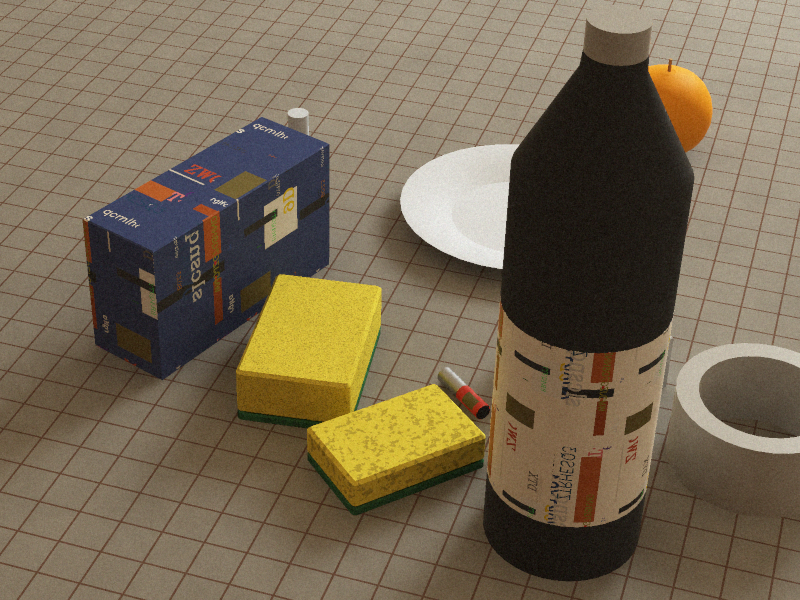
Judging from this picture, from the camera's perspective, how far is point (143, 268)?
3.129ft

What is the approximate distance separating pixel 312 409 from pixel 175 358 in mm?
104

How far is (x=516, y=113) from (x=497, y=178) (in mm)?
115

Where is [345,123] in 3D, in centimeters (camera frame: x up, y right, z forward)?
(14.1, -4.4, 127.3)

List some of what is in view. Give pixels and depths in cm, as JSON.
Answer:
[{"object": "sponge", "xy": [309, 351], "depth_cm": 96.4}, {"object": "box", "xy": [206, 244], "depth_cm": 98.1}]

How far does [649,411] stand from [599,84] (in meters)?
0.18

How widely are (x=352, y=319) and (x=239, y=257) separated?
86 mm

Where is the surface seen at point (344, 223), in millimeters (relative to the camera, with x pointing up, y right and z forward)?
(55, -40, 1152)

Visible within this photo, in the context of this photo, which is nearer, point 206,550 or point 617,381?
point 617,381

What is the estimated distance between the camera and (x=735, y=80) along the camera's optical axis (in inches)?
53.27

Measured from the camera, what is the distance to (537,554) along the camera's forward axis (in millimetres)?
857

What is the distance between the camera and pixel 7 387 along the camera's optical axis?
0.99 m

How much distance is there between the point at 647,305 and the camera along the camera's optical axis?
30.16 inches

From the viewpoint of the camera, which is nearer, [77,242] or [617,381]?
[617,381]

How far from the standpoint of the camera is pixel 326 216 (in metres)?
1.08

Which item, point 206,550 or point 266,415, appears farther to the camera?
point 266,415

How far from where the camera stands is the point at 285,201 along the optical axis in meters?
1.03

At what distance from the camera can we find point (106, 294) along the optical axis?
3.247 feet
